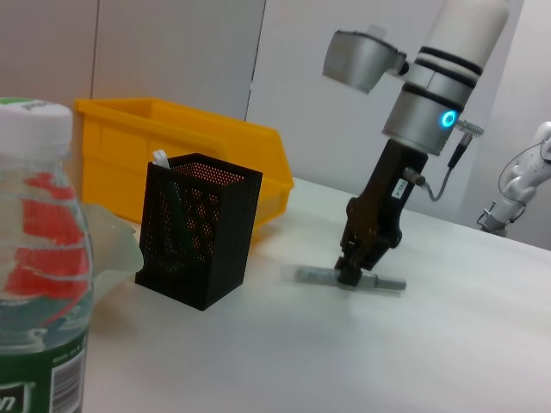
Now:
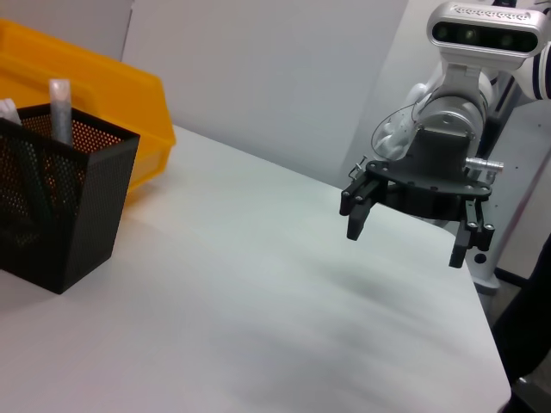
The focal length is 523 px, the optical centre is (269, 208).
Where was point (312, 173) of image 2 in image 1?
[431, 212]
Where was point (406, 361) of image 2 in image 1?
[537, 379]
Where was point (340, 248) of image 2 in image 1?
[462, 277]
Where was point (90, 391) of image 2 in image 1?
[231, 384]
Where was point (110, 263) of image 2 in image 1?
[242, 289]
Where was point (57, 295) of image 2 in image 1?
[201, 311]
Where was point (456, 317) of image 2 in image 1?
out of view
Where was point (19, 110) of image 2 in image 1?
[169, 159]
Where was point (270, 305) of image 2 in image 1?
[390, 325]
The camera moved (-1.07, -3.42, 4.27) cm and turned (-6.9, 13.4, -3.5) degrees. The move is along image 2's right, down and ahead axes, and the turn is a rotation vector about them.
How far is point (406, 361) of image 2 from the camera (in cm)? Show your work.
Same point in image 1: (537, 379)
Lens distortion: small
Without the rotation = (537, 379) rotated by (6.9, -13.4, 3.5) degrees = (384, 311)
Parallax in y = 311 − 361 = -50 px
Pixels from centre = 311 − 208 = 103 px
Depth = (focal length × move down − pixels from centre × move ahead) / parallax = (523 × (-3.42) − 103 × 4.27) / (-50) = (-1788.66 − 439.81) / (-50) = -2228.47 / (-50) = 44.6 cm
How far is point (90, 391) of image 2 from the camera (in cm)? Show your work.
Same point in image 1: (231, 384)
Lens distortion: small
Without the rotation = (231, 384) rotated by (6.9, -13.4, 3.5) degrees = (98, 316)
Parallax in y = 316 − 391 = -75 px
Pixels from centre = 316 − 208 = 108 px
Depth = (focal length × move down − pixels from centre × move ahead) / parallax = (523 × (-3.42) − 108 × 4.27) / (-75) = (-1788.66 − 461.16) / (-75) = -2249.82 / (-75) = 30.0 cm
